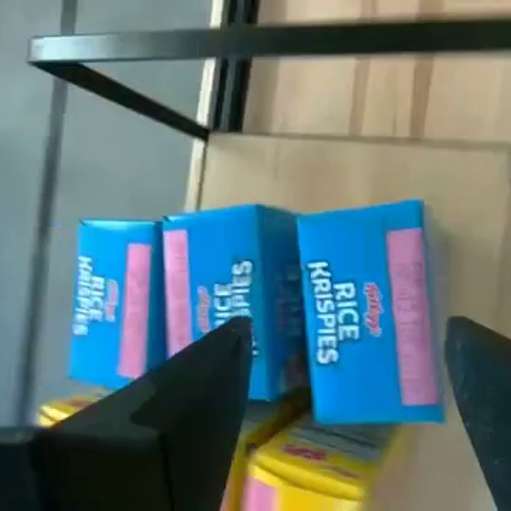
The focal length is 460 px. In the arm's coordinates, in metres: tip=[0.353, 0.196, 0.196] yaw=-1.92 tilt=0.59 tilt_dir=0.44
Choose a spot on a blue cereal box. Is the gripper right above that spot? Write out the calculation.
Blue cereal box: at (369, 318)
Where the gripper would land: (396, 327)
Offset right in the picture ≈ -0.009 m
Offset up in the picture ≈ 0.003 m
Picture right, in the arm's axes = (cos(yaw), sin(yaw)) = (cos(-1.92), sin(-1.92)) = (-0.342, -0.940)
Picture up, in the arm's axes = (-sin(yaw), cos(yaw)) = (0.940, -0.342)
Move = offset right * picture right + offset up * picture up = -0.009 * (-0.342, -0.940) + 0.003 * (0.940, -0.342) = (0.006, 0.007) m
New position = tip + move = (0.353, 0.196) + (0.006, 0.007) = (0.359, 0.203) m
Distance to move = sqrt(0.006^2 + 0.007^2) = 0.009 m
Lined up (within 0.02 m)? 0.009 < 0.02, so yes
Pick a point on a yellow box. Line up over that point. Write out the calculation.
Yellow box: at (315, 466)
Where the gripper would land: (396, 327)
Offset right in the picture ≈ -0.029 m
Offset up in the picture ≈ -0.048 m
Picture right, in the arm's axes = (cos(yaw), sin(yaw)) = (cos(-1.92), sin(-1.92)) = (-0.342, -0.940)
Picture up, in the arm's axes = (-sin(yaw), cos(yaw)) = (0.940, -0.342)
Move = offset right * picture right + offset up * picture up = -0.029 * (-0.342, -0.940) + (-0.048) * (0.940, -0.342) = (-0.035, 0.044) m
New position = tip + move = (0.353, 0.196) + (-0.035, 0.044) = (0.318, 0.240) m
Distance to move = sqrt((-0.035)^2 + 0.044^2) = 0.056 m
Lined up before the move (within 0.02 m)? 0.056 >= 0.02, so no
